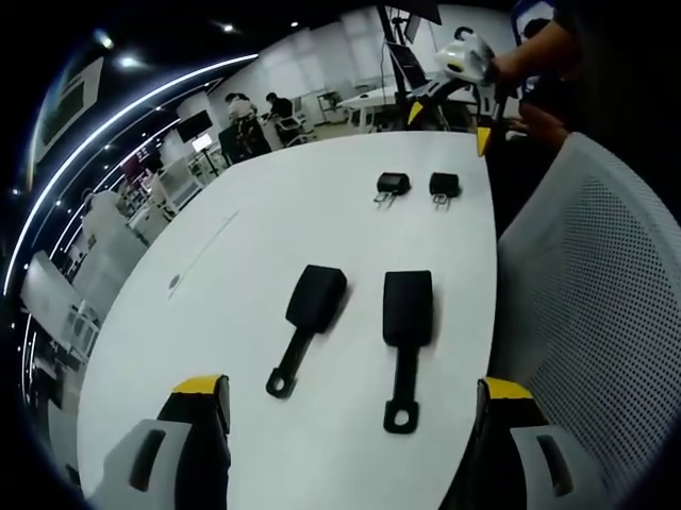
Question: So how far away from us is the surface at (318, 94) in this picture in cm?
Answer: About 301.9cm.

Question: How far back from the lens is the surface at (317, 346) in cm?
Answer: It's roughly 23.3cm from the lens.

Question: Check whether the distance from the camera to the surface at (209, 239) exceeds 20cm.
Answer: yes

